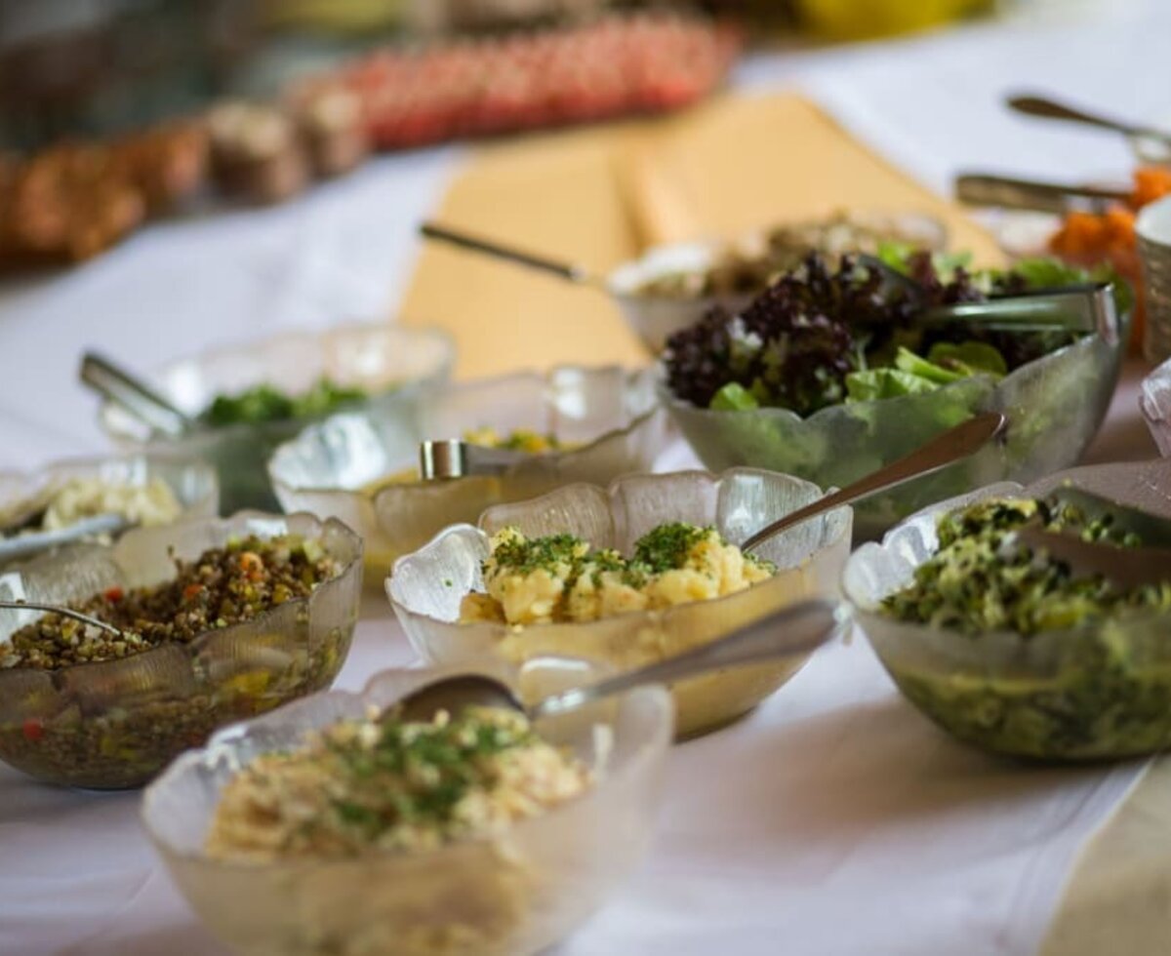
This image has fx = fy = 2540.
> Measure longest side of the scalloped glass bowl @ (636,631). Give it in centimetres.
19.0
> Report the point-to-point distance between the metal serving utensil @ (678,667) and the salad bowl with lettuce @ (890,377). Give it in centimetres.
26.5
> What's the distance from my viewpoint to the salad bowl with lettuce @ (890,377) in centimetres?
114.9
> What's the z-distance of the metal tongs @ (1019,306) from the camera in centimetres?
117.7
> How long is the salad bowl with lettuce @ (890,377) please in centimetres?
21.3
